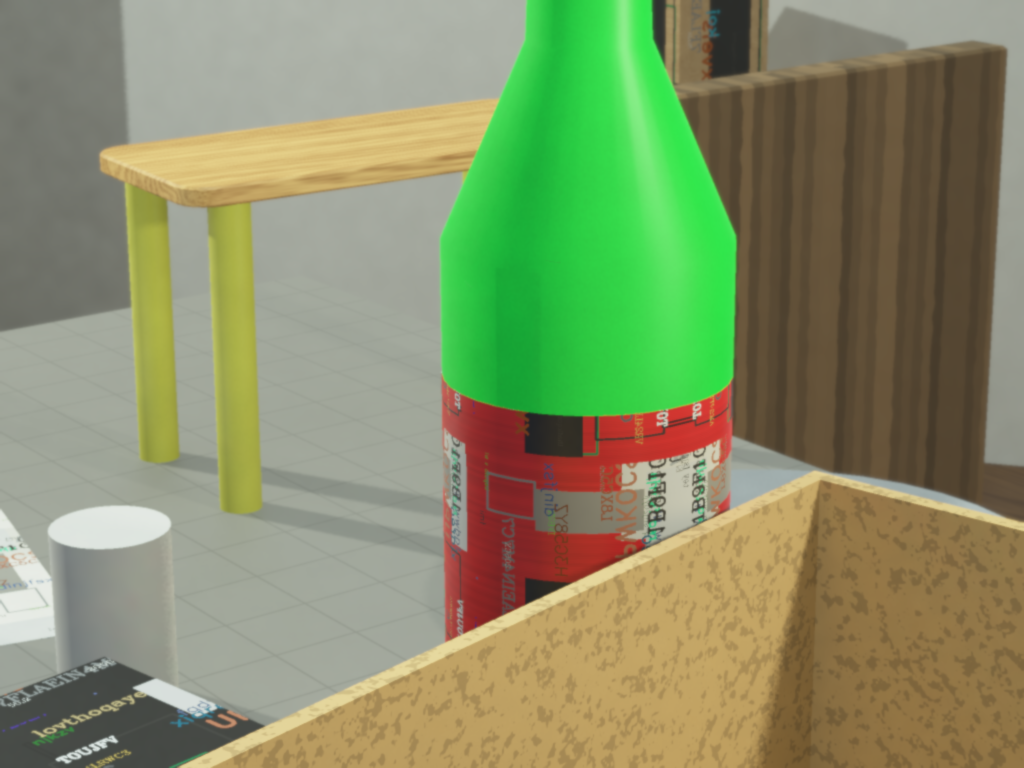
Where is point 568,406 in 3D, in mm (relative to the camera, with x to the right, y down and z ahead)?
(14, 6, 597)

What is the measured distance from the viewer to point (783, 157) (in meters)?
2.60

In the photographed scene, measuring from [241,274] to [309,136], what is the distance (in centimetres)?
9.9

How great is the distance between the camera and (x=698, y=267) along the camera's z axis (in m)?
0.60

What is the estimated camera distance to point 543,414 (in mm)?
599

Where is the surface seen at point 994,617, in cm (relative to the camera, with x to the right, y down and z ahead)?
(12.3, 5.9, 61.6)

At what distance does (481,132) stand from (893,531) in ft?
1.40

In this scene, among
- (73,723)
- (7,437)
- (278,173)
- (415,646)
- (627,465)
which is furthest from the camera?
(7,437)

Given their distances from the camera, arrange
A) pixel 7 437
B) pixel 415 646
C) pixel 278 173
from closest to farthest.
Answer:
pixel 415 646
pixel 278 173
pixel 7 437

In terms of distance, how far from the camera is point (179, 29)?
4.05 metres

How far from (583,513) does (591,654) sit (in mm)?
44

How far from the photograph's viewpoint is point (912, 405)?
2817 millimetres

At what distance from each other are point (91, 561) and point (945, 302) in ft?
7.06

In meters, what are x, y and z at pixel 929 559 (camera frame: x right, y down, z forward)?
(0.108, 0.045, 0.625)

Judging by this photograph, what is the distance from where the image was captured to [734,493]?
933 millimetres

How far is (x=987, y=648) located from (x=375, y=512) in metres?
0.39

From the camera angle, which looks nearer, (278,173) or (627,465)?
(627,465)

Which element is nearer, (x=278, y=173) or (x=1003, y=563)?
(x=1003, y=563)

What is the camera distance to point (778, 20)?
373.9 cm

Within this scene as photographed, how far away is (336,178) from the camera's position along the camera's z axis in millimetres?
947

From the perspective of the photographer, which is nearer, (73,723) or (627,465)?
(627,465)

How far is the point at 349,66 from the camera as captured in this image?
397.4 cm

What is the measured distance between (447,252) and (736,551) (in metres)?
0.11
